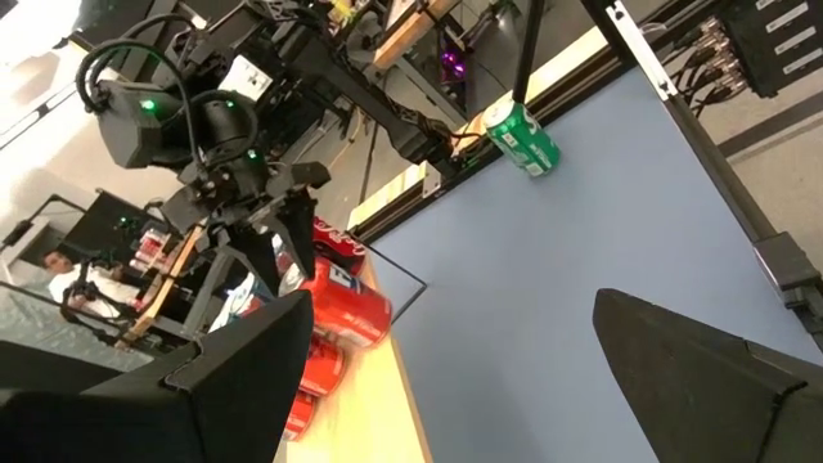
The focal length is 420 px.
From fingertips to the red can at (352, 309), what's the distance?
14.5 inches

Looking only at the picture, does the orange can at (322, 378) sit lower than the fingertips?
yes

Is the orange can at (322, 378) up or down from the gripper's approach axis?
down

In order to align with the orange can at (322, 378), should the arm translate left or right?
left

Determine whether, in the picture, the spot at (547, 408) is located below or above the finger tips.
below

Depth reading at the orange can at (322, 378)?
20.1 inches

